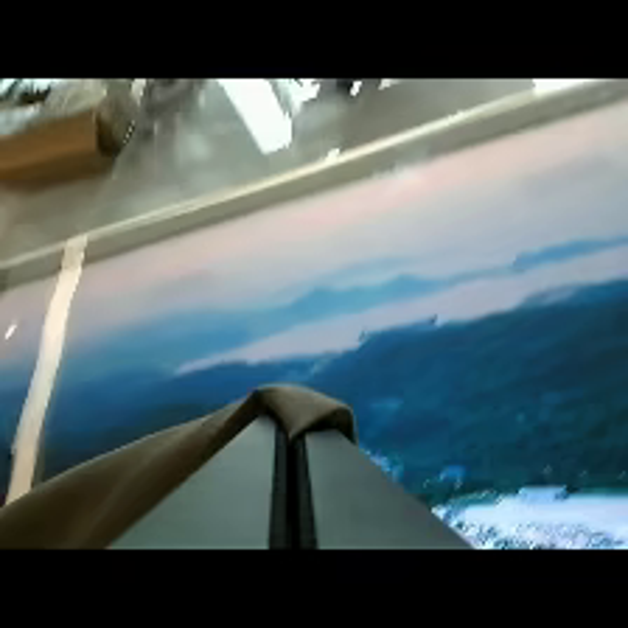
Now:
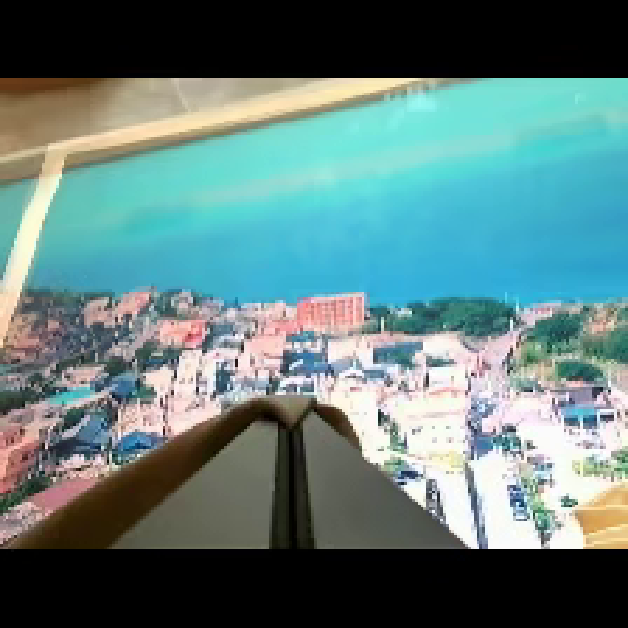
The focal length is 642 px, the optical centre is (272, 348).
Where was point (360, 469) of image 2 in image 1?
on the gripper
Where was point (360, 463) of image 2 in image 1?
on the gripper
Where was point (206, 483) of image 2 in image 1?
on the gripper
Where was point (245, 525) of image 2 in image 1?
on the gripper
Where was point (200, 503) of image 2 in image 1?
on the gripper
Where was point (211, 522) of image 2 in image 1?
on the gripper
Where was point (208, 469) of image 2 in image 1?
on the gripper
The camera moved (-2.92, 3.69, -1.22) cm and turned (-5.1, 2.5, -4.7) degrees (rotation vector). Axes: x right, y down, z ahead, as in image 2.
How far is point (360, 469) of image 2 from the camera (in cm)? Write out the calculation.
Match in image 1: it moves with the camera, so can't triangulate
Estimated depth ≈ 12.4 cm
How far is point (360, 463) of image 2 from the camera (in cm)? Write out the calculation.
Match in image 1: it moves with the camera, so can't triangulate
Estimated depth ≈ 12.7 cm
